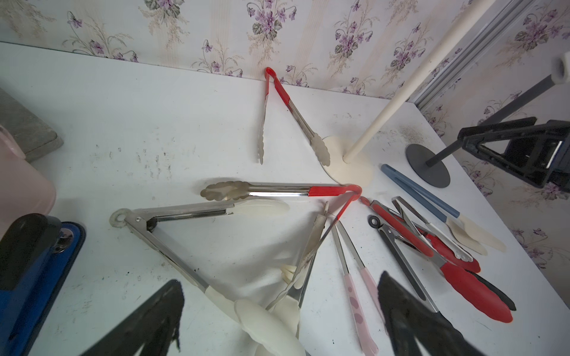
[INFO] TCP correction for the cream pole @ <448, 39>: right 21.4 centimetres; up 11.9 centimetres
[INFO] TCP to the cream pole @ <448, 39> along tool axis: 23.9 centimetres
